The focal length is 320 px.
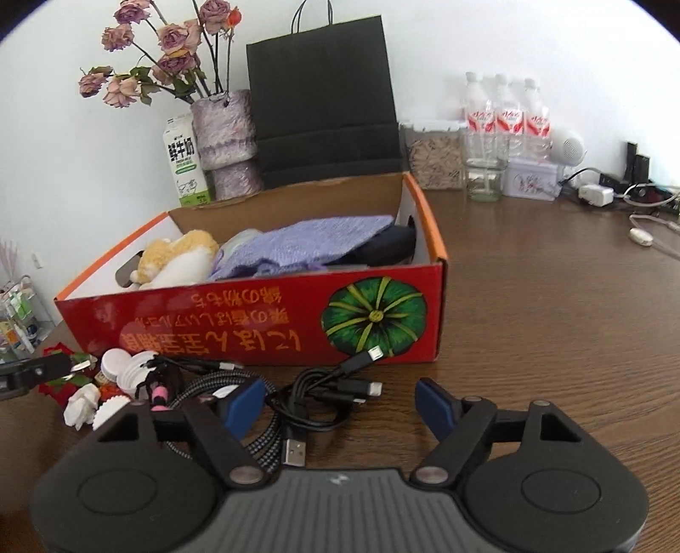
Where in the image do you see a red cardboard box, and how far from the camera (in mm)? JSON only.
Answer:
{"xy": [255, 323], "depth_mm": 184}

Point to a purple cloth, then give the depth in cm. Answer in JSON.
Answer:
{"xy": [315, 243], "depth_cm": 22.2}

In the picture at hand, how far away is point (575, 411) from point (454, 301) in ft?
0.432

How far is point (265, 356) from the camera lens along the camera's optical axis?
0.202 metres

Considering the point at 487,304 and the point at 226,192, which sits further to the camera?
the point at 226,192

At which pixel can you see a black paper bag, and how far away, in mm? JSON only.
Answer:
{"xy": [325, 106], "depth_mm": 458}

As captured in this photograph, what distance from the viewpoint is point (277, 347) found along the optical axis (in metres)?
0.195

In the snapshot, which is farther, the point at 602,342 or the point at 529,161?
the point at 529,161

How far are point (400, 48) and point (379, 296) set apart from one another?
1.893 feet

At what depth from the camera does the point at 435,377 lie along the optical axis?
184mm

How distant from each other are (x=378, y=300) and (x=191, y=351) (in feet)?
0.456

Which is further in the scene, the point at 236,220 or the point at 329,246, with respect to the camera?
the point at 236,220

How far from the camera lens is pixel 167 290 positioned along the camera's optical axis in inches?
6.88

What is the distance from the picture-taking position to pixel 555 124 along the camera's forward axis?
18.22 inches

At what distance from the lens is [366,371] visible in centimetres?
19.6

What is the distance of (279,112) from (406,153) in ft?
0.775

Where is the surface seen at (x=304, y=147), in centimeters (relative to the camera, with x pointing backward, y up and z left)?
(-50.4, 28.0, 6.3)

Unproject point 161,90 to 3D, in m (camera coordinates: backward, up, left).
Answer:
(-0.428, 0.418, 0.346)

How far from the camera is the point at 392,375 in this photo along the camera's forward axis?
0.190m

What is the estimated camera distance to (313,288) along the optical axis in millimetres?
165
